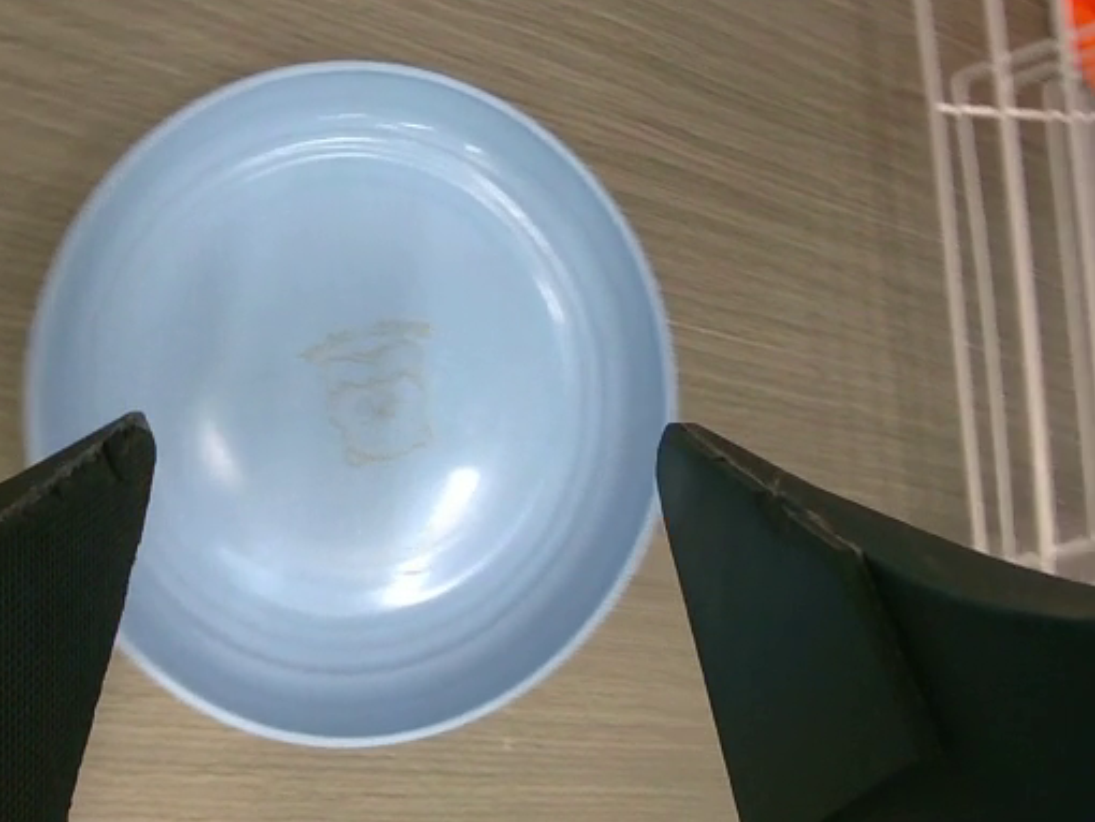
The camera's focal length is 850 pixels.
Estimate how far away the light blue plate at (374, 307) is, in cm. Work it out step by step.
Physical span ≈ 19.6 cm
Edge pixels: (206, 97), (506, 697)
Span in the image = √((506 − 206)² + (697 − 97)²) = 671 px
Distance from the camera = focal length × physical span / span in the image = 850 × 19.6 / 671 = 24.8 cm
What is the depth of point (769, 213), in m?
0.342
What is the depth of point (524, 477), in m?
0.286
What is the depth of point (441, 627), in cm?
26.9
